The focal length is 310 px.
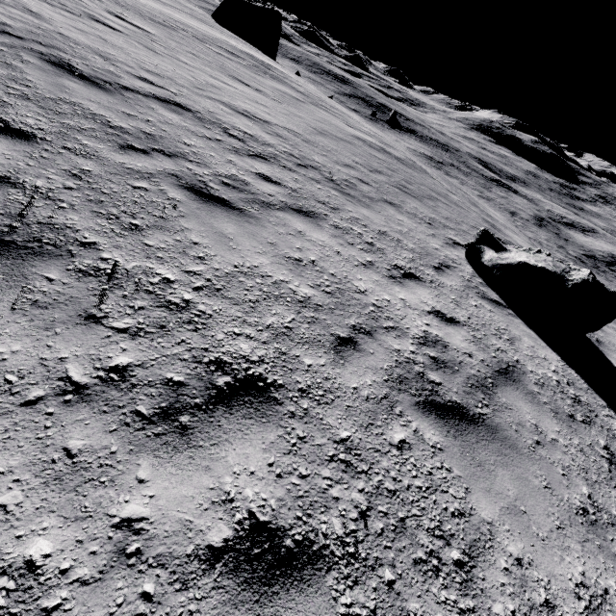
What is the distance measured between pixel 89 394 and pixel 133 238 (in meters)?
1.79

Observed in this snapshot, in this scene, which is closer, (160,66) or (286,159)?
(286,159)

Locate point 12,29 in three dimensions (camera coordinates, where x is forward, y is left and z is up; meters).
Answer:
(5.86, 5.61, 5.30)

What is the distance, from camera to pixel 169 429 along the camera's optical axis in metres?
1.97

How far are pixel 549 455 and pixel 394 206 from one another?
6.92 metres

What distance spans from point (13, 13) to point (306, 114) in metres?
10.0

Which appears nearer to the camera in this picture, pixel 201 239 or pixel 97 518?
pixel 97 518

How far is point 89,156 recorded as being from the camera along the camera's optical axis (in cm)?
386

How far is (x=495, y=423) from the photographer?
348 centimetres

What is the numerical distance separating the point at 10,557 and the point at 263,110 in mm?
11787

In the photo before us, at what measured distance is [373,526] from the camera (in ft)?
6.86

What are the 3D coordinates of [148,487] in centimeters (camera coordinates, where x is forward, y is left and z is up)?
(171, 89, -100)

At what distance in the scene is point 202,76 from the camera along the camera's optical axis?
10109 millimetres

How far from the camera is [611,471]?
12.4ft

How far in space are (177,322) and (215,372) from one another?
568 millimetres

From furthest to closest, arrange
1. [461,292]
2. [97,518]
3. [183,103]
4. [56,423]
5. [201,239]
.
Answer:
[183,103], [461,292], [201,239], [56,423], [97,518]

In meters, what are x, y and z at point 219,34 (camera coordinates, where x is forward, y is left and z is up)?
(33.03, 9.44, 29.37)

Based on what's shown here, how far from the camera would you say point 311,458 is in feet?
7.37

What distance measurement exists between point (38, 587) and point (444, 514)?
2.49 m

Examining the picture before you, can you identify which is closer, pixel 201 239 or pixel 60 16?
pixel 201 239

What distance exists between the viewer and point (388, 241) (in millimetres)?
6480

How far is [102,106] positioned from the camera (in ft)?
16.6

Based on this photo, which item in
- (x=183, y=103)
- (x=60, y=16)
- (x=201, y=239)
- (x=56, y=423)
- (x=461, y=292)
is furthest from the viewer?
(x=60, y=16)
